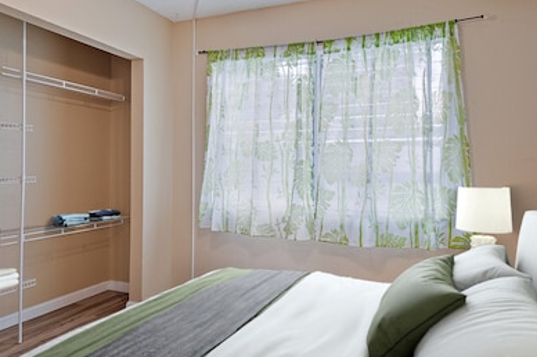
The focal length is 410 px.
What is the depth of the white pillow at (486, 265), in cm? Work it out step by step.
Opposite edges: (456, 288), (526, 275)
Real span ≈ 28.4 cm
Span in pixels = sqrt((526 - 456)^2 + (288 - 275)^2) = 71 px
Depth = focal length * real span / span in pixels = 410 * 28.4 / 71 = 164.0 cm
